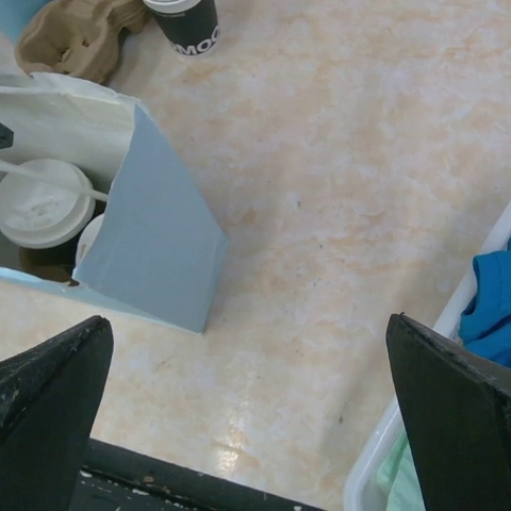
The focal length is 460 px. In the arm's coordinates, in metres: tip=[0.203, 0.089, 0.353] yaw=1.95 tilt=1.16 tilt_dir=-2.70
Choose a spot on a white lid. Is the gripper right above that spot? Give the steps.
White lid: at (43, 213)
Going straight down, the gripper lands at: (299, 372)
Gap right in the image ≈ -0.219 m
Gap up in the image ≈ 0.132 m
Image right, in the arm's axes = (cos(yaw), sin(yaw)) = (cos(1.95), sin(1.95)) = (-0.370, 0.929)
Image up, in the arm's axes = (-sin(yaw), cos(yaw)) = (-0.929, -0.370)
Move = gap right × image right + gap up × image up = -0.219 × (-0.370, 0.929) + 0.132 × (-0.929, -0.370) = (-0.042, -0.252) m
New position = tip + move = (0.203, 0.089) + (-0.042, -0.252) = (0.161, -0.163) m
Length of the move = √((-0.042)² + (-0.252)²) = 0.255 m
Lined up (within 0.02 m)? 0.255 ≥ 0.02, so no
